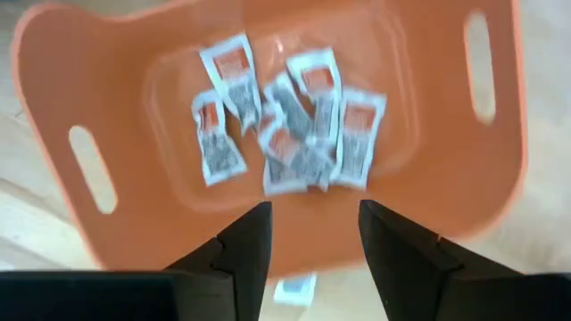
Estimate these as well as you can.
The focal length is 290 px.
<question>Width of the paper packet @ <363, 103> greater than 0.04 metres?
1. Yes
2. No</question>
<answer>2.</answer>
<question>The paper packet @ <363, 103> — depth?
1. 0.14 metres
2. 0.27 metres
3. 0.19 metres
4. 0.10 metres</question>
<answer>3.</answer>
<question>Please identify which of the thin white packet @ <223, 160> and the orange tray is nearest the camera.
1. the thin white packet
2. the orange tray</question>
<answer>2.</answer>
